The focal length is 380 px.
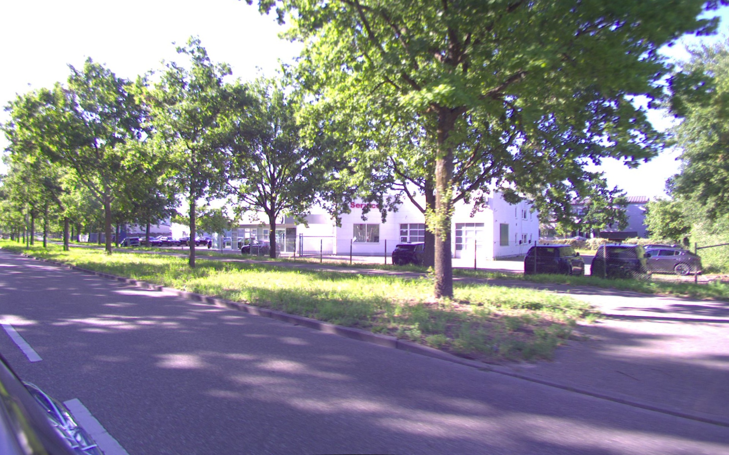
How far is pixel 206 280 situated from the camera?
12.4 metres

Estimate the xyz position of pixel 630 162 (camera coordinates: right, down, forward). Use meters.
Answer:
(5.49, -1.27, 7.67)

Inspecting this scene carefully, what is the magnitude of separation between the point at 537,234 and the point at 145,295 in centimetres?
4706

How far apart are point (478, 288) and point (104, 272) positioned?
557 inches

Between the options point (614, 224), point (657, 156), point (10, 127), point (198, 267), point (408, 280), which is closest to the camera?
point (657, 156)

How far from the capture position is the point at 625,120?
7.40 metres

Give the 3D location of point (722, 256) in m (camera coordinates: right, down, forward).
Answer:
(25.05, 2.05, 26.12)

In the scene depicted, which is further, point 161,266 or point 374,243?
point 374,243

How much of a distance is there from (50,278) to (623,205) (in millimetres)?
60172

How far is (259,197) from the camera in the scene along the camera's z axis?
85.2 feet

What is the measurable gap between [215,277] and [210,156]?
6.98 m

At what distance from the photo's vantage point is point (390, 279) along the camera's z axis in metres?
11.8

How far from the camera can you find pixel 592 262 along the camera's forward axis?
16012 mm

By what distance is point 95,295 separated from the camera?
32.0ft

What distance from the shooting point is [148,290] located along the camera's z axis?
11.1 metres

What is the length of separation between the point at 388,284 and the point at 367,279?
0.92 meters

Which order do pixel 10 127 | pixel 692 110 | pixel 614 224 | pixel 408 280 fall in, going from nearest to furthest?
pixel 692 110
pixel 408 280
pixel 10 127
pixel 614 224

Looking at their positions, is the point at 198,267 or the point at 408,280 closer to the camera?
the point at 408,280

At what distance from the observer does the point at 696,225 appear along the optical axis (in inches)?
1527

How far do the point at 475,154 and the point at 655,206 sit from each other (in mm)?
44493

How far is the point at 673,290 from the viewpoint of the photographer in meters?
9.56

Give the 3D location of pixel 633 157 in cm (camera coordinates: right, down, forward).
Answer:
(574, -139, 792)
